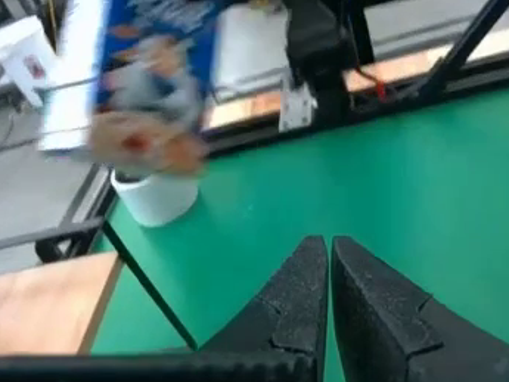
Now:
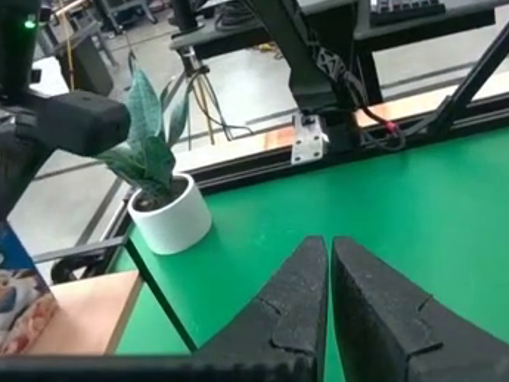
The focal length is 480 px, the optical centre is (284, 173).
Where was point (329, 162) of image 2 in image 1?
[318, 129]
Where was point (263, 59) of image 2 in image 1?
[252, 17]
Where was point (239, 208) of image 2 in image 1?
[227, 177]
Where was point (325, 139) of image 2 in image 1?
[314, 104]
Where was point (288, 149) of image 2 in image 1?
[276, 115]
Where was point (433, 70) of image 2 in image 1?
[425, 28]
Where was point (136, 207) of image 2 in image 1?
[119, 179]
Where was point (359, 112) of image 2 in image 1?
[349, 75]
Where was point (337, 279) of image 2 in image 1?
on the gripper
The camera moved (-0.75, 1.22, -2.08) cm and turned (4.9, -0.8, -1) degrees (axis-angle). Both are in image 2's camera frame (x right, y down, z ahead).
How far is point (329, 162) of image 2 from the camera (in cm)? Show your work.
Match in image 1: (318, 129)
Lens distortion: small
With the camera's turn undone = (318, 129) rotated by (-4.9, 0.8, 1) degrees = (325, 171)
Parallax in y = 171 - 162 = 9 px, too small to triangulate
Estimated depth ≈ 74.0 cm
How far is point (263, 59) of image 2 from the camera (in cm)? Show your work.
Match in image 1: (252, 17)
Lens distortion: small
With the camera's turn undone = (252, 17) rotated by (-4.9, 0.8, 1) degrees = (262, 61)
Parallax in y = 61 - 59 = 2 px, too small to triangulate
Estimated depth ≈ 419.3 cm
